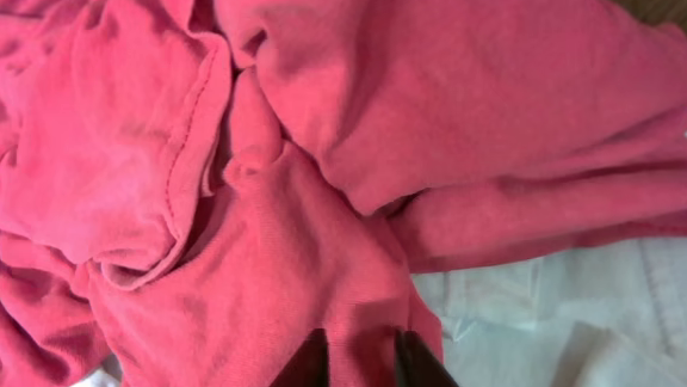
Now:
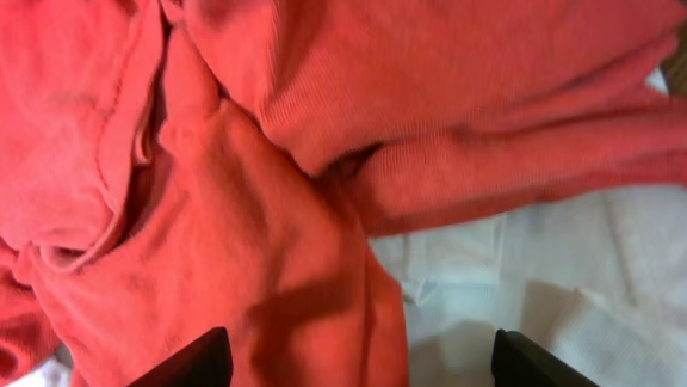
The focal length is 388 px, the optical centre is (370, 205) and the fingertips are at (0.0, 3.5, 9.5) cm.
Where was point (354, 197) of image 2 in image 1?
[400, 236]
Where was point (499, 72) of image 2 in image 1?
[545, 126]
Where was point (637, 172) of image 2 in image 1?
[674, 224]
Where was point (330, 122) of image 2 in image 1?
[388, 169]
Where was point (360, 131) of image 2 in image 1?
[416, 179]
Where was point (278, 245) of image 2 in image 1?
[329, 278]
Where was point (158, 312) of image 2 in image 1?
[207, 333]
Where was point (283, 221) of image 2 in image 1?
[335, 256]
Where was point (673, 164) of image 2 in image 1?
out of view
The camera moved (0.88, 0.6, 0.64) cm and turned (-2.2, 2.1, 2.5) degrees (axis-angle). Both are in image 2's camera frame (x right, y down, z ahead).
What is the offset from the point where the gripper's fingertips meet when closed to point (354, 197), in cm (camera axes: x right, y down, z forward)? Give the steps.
Match in image 1: (400, 236)
Lens distortion: small
With the camera's turn undone = (400, 236) rotated by (2.2, -2.1, -2.5) degrees = (387, 220)
Parallax in x = 387 - 354 = 33 px
Pixels from centre = 387 - 370 = 17 px
Depth = (focal length · move right - pixels from centre · move ahead) / parallax = (388 · 0.88 - 17 · 0.64) / 33 = (341.44 - 10.88) / 33 = 330.56 / 33 = 10.0 cm
Right of the camera = (x - centre x) · depth / focal length = (354 - 370) · 10.0 / 388 = -0.4 cm
Down from the camera = (y - centre y) · depth / focal length = (197 - 205) · 10.0 / 388 = -0.2 cm
Offset = (right, down, depth) - fingertips = (-0.4, -0.2, 10.0) - (0.0, 3.5, 9.5) = (-0.4, -3.7, 0.5) cm
Between the fingers? no
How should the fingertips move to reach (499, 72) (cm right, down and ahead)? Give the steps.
Match in image 1: (545, 126)
Lens distortion: small
With the camera's turn undone = (545, 126) rotated by (2.2, -2.1, -2.5) degrees = (526, 104)
Parallax in y = 104 - 72 = 32 px
Pixels from centre = 104 - 205 = -101 px
Depth = (focal length · move down - pixels from centre · move ahead) / parallax = (388 · 0.6 - (-101) · 0.64) / 32 = (232.8 - (-64.64)) / 32 = 297.44 / 32 = 9.3 cm
Right of the camera = (x - centre x) · depth / focal length = (499 - 370) · 9.3 / 388 = 3.1 cm
Down from the camera = (y - centre y) · depth / focal length = (72 - 205) · 9.3 / 388 = -3.2 cm
Offset = (right, down, depth) - fingertips = (3.1, -3.2, 9.3) - (0.0, 3.5, 9.5) = (3.1, -6.7, -0.2) cm
Between the fingers? no
